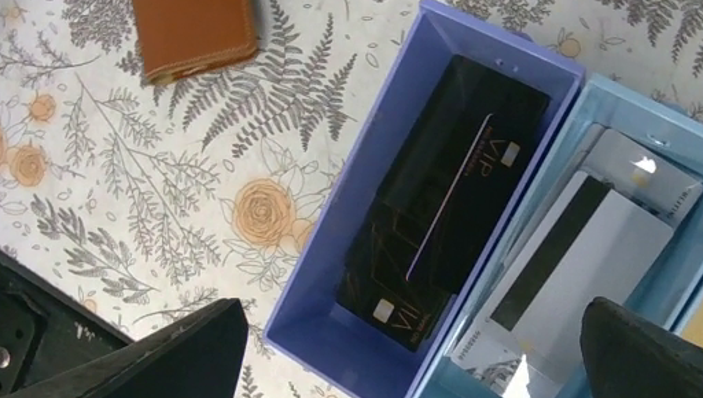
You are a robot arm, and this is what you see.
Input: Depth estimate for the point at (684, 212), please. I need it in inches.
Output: 10.4 inches
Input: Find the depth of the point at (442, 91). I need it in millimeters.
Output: 305 millimeters
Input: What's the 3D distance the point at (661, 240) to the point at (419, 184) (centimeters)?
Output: 11.9 centimeters
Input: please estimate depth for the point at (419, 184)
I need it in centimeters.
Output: 30.1 centimeters
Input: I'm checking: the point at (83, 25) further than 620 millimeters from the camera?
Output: nope
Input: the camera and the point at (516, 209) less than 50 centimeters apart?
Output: yep
